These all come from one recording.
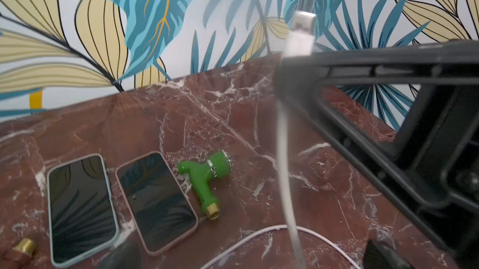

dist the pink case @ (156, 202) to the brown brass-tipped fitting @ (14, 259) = 0.156 m
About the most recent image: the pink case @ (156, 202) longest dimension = 0.148 m
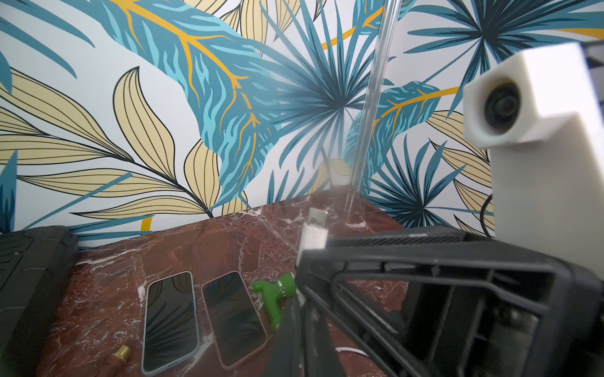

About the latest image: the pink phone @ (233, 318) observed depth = 0.359 m
